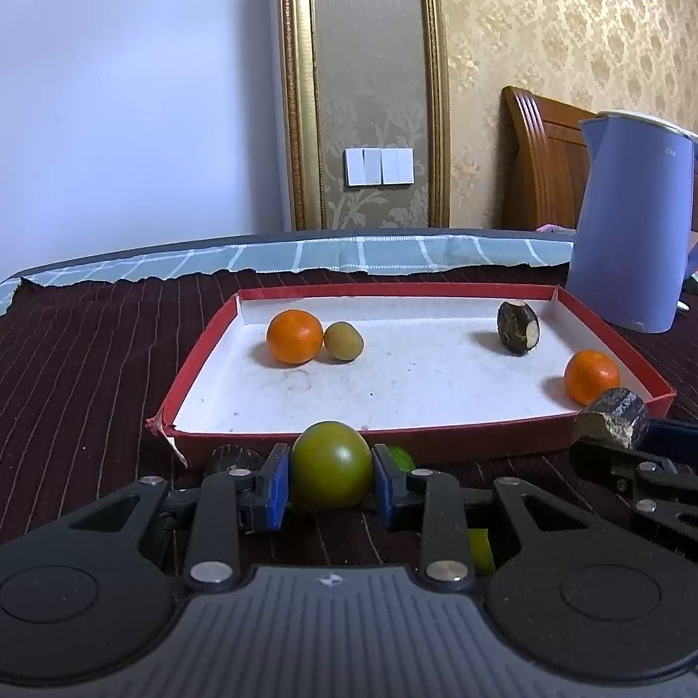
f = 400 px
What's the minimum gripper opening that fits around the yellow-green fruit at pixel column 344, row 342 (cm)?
3.0
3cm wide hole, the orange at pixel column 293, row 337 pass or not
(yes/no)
no
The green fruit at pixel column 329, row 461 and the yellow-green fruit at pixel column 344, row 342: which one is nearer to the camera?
green fruit
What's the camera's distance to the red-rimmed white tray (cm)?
27.4
